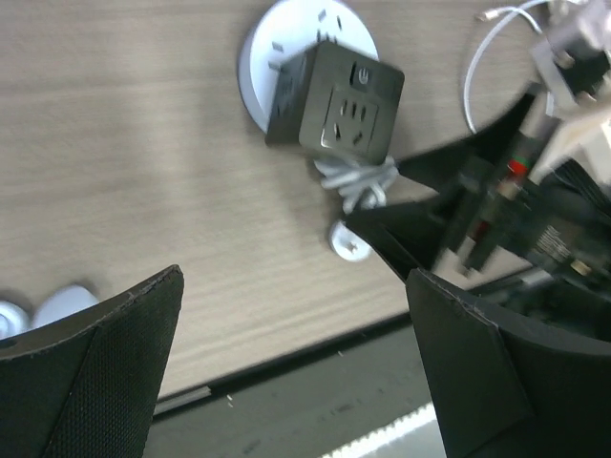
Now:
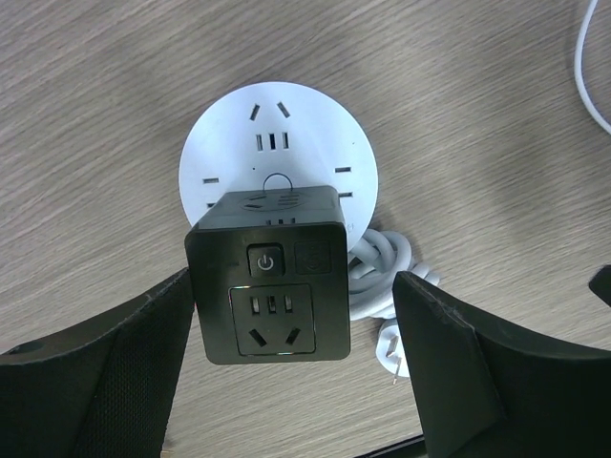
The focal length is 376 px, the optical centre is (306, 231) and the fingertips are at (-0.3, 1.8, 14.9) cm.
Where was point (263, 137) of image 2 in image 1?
[321, 34]
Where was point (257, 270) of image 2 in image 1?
[356, 81]
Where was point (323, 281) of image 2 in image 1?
[386, 106]
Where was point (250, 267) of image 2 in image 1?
[352, 77]
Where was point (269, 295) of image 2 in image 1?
[354, 103]
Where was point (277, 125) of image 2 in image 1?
[333, 32]
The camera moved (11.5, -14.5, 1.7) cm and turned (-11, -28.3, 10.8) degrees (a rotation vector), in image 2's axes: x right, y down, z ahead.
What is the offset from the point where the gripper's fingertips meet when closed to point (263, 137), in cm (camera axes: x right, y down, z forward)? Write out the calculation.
Match in image 1: (321, 34)
Lens distortion: small
With the camera's turn undone = (321, 34) rotated by (11, 28.3, -10.8) degrees = (485, -128)
Shift in y = -128 − 137 = -265 px
Pixels from centre = -128 − 231 = -359 px
Depth = (focal length × move down − pixels from centre × move ahead) ÷ shift = (376 × (-14.5) − (-359) × 1.7) ÷ (-265) = (-5452 − (-610.3)) ÷ (-265) = -4841.7 ÷ (-265) = 18.3 cm
Right of the camera = (x − centre x) × depth ÷ focal length = (263 − 306) × 18.3 ÷ 376 = -2.1 cm
Down from the camera = (y − centre y) × depth ÷ focal length = (137 − 231) × 18.3 ÷ 376 = -4.6 cm
From the fingertips = (right, down, depth) − fingertips = (-2.1, -4.6, 18.3) − (-0.3, 1.8, 14.9) = (-1.8, -6.4, 3.4) cm
Would closing now pinch that exact spot? no
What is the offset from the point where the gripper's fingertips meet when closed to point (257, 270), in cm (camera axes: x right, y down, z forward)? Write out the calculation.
Match in image 1: (356, 81)
Lens distortion: small
With the camera's turn undone = (356, 81) rotated by (11, 28.3, -10.8) degrees = (546, -87)
Shift in y = -87 − 270 = -357 px
Pixels from centre = -87 − 231 = -318 px
Depth = (focal length × move down − pixels from centre × move ahead) ÷ shift = (376 × (-14.5) − (-318) × 1.7) ÷ (-357) = (-5452 − (-540.6)) ÷ (-357) = -4911.4 ÷ (-357) = 13.8 cm
Right of the camera = (x − centre x) × depth ÷ focal length = (257 − 306) × 13.8 ÷ 376 = -1.8 cm
Down from the camera = (y − centre y) × depth ÷ focal length = (270 − 231) × 13.8 ÷ 376 = 1.4 cm
From the fingertips = (right, down, depth) − fingertips = (-1.8, 1.4, 13.8) − (-0.3, 1.8, 14.9) = (-1.5, -0.4, -1.1) cm
Would closing now pinch that exact spot? maybe
